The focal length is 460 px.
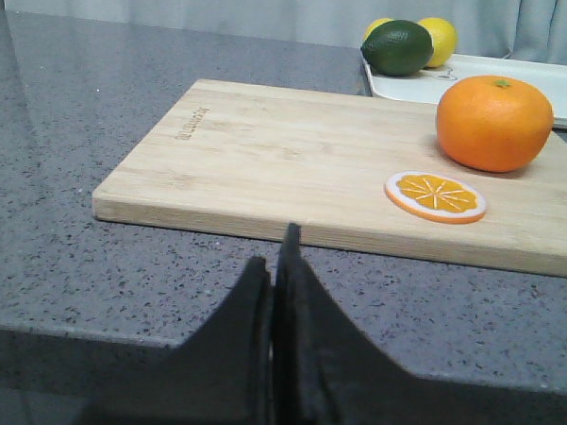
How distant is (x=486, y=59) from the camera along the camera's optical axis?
2.205ft

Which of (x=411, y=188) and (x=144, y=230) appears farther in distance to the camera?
(x=411, y=188)

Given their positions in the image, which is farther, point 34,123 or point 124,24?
point 124,24

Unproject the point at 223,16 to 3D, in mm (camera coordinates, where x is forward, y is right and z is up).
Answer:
(734, -98, 317)

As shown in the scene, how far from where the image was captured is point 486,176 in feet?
1.049

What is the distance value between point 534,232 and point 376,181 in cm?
9.2

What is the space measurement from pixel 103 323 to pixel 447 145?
0.812 feet

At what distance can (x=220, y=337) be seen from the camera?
77mm

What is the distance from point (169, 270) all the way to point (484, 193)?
201mm

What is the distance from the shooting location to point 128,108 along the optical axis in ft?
1.376

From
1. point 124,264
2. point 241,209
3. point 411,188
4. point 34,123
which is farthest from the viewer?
point 34,123

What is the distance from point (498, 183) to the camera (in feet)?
1.022

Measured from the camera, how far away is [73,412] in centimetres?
20.9

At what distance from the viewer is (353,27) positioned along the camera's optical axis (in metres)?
0.730

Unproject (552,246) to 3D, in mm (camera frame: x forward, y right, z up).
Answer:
(251, 143, -18)

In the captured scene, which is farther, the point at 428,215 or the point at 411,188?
the point at 411,188

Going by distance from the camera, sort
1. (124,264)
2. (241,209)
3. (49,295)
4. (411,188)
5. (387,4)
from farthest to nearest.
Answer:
(387,4), (411,188), (241,209), (124,264), (49,295)

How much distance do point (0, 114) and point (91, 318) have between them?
0.268 metres

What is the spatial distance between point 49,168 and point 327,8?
0.550 metres

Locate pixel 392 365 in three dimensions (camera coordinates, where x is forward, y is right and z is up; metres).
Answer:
(0.071, 0.016, -0.023)

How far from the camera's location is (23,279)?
0.217m

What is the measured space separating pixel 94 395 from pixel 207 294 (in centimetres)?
6.2

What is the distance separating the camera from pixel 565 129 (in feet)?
1.538
